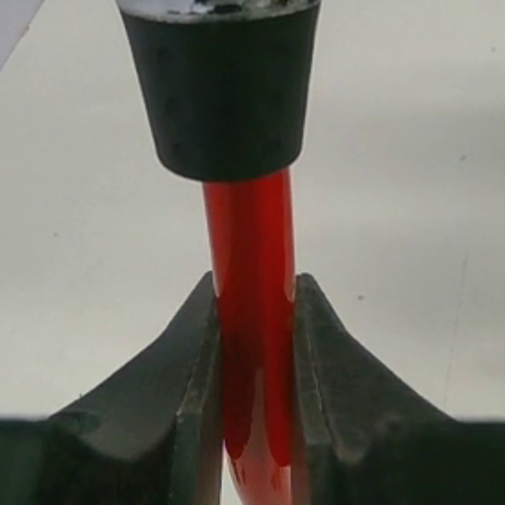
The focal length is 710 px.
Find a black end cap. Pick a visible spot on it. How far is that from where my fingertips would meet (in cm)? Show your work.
Where the fingertips would meet: pixel (257, 286), depth: about 14.9 cm
Black end cap: pixel (224, 80), depth: about 8.3 cm
Ahead = object depth - fingertip depth = 8.3 - 14.9 = -6.6 cm
Right of the fingertips: about -0.2 cm
Down from the fingertips: about -3.2 cm
Distance = sqrt(ahead^2 + right^2 + down^2) = sqrt((-6.6)^2 + (-0.2)^2 + (-3.2)^2) = 7.3 cm
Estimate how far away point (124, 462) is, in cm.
4.3
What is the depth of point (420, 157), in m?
0.447
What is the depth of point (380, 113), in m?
0.479
